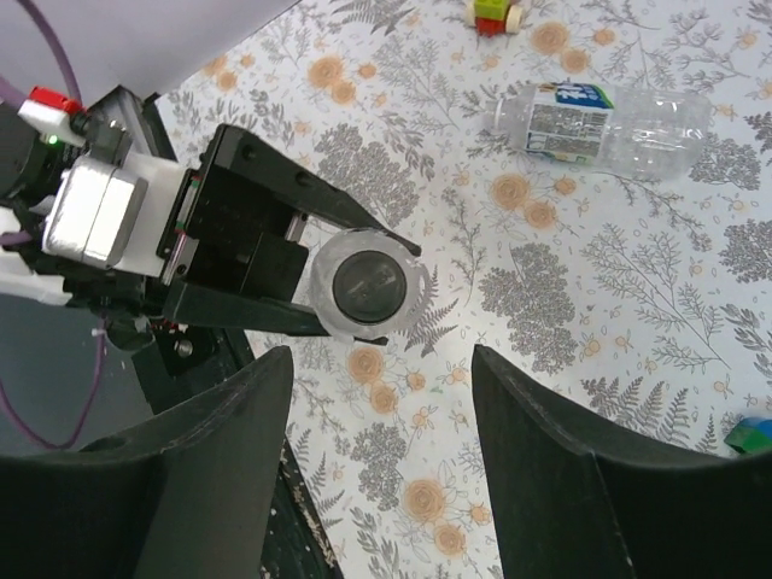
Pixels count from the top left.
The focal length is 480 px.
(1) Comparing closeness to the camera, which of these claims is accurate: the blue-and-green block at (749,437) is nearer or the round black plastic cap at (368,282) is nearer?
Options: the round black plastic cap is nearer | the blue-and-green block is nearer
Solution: the round black plastic cap is nearer
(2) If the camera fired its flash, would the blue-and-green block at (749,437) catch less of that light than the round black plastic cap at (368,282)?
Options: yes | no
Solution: yes
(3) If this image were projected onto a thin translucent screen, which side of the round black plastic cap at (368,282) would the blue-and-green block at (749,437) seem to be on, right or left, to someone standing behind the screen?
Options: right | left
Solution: left
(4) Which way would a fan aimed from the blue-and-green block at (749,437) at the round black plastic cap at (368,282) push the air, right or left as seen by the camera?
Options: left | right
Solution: left
